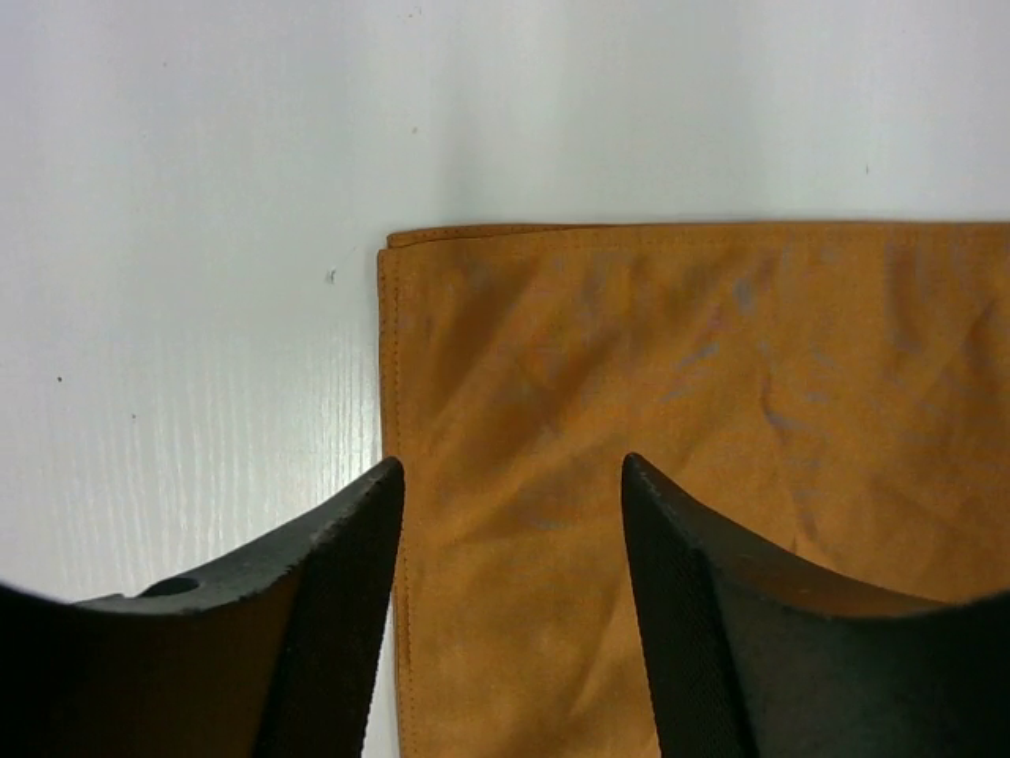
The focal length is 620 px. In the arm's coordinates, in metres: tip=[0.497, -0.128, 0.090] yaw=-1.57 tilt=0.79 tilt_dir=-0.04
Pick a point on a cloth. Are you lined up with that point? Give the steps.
Cloth: pixel (811, 371)
Going straight down, the gripper lands at: (502, 416)
Gap right in the picture ≈ 0.113 m
Gap up in the picture ≈ 0.015 m
Picture right, in the arm's axes = (cos(yaw), sin(yaw)) = (cos(-1.57), sin(-1.57)) = (0.001, -1.000)
Picture up, in the arm's axes = (-sin(yaw), cos(yaw)) = (1.000, 0.001)
Move = gap right × picture right + gap up × picture up = 0.113 × (0.001, -1.000) + 0.015 × (1.000, 0.001) = (0.015, -0.113) m
New position = tip + move = (0.497, -0.128) + (0.015, -0.113) = (0.512, -0.241) m
Length of the move = √(0.015² + (-0.113)²) = 0.114 m
Lined up (within 0.02 m)? 0.114 ≥ 0.02, so no
